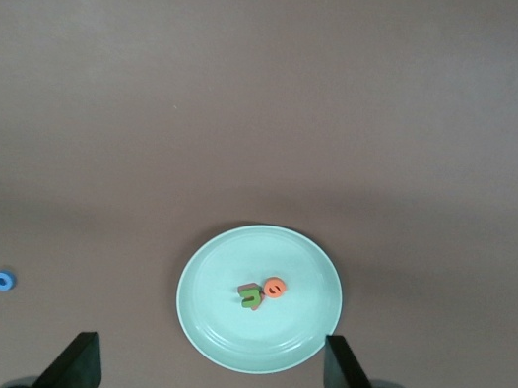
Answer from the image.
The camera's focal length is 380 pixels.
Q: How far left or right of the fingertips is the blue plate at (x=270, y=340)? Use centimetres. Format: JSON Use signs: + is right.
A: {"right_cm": 5.2}
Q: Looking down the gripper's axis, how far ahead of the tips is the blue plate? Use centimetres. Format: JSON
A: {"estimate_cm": 31.6}
